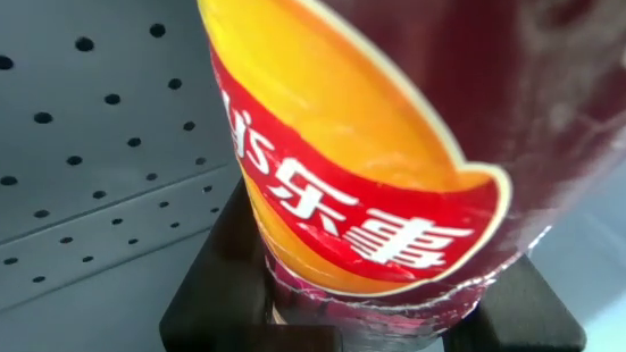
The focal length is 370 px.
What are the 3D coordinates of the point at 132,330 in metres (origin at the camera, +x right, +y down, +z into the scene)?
(-0.104, 0.089, 0.216)

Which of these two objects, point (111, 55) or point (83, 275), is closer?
point (111, 55)

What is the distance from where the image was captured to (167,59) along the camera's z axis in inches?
5.58

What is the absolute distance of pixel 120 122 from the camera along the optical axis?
15.3 centimetres

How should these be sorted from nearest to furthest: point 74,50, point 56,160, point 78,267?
point 74,50, point 56,160, point 78,267

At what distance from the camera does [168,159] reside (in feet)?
0.590

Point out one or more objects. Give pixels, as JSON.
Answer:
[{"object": "held can", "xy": [411, 131]}]

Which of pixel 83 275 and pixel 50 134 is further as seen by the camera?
pixel 83 275

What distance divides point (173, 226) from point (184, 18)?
0.129 meters

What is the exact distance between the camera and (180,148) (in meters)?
0.177

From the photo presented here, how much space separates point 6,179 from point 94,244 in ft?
0.205

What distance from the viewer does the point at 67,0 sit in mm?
113

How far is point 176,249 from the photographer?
23.4cm

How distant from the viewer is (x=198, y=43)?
0.468 ft

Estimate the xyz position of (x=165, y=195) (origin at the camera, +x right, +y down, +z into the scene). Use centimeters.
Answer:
(-7.8, 1.0, 19.7)

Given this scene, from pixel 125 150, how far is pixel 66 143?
0.022 metres

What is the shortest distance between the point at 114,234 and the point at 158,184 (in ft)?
0.135

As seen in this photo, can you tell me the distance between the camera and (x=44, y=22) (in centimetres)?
11.5
